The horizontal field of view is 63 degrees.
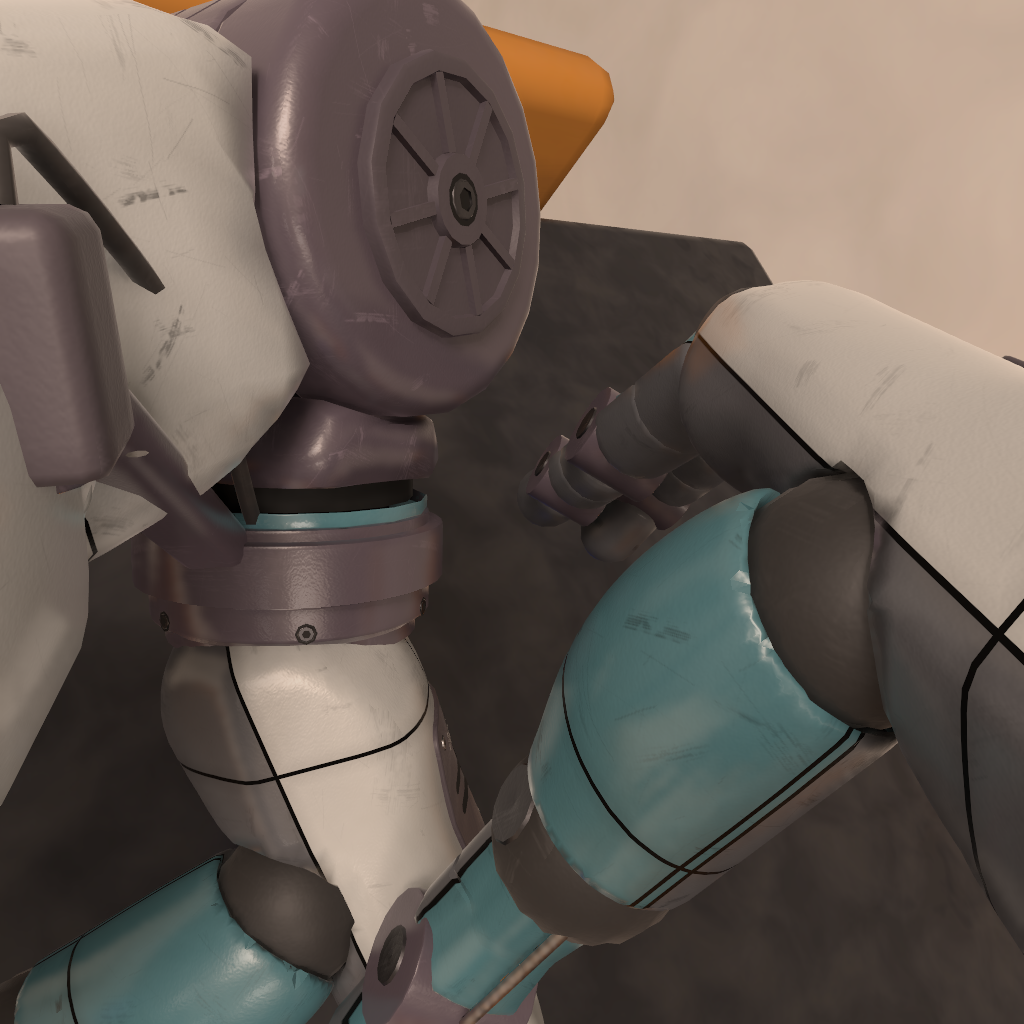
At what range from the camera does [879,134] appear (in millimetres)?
1340

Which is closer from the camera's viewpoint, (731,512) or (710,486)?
(731,512)

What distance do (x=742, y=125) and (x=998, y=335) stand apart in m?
0.607

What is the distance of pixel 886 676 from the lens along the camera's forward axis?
0.084 metres

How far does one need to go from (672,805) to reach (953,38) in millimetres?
1497

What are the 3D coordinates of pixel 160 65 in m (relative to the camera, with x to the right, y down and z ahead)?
(-0.046, -0.058, 0.109)

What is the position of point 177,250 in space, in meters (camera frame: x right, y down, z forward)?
(-0.045, -0.035, 0.113)

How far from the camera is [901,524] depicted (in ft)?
0.280

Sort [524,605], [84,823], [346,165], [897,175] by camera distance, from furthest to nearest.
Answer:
1. [897,175]
2. [524,605]
3. [84,823]
4. [346,165]

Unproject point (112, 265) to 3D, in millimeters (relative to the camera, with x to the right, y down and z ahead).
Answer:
(-51, -31, 106)

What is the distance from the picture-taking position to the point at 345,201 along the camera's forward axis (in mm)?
132

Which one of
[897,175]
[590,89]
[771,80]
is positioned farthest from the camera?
[771,80]

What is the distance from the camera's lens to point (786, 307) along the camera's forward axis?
0.426 ft

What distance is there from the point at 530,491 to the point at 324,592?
0.298 ft

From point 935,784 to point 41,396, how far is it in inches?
3.59

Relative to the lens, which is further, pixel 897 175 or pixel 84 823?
pixel 897 175

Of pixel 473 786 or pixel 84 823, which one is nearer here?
pixel 84 823

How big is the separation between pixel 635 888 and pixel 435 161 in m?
0.120

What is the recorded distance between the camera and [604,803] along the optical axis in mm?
108

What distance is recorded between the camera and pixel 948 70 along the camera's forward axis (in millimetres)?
1250

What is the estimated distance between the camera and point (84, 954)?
157 mm

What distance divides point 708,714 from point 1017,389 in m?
0.048

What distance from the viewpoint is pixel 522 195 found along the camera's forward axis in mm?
171
